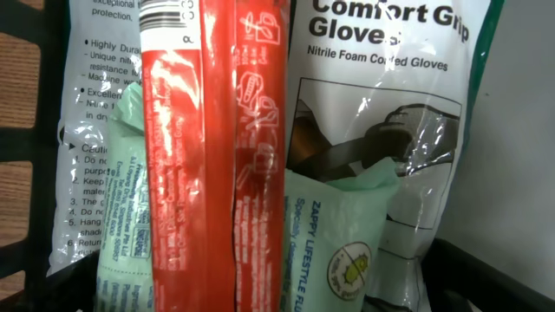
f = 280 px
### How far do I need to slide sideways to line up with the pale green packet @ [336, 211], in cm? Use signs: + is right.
1.3

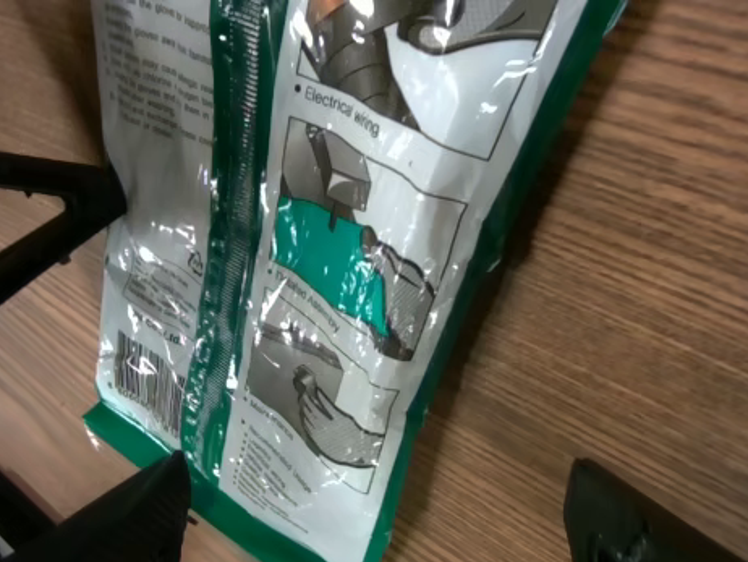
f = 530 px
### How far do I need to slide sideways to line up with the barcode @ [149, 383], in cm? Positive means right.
-8.4

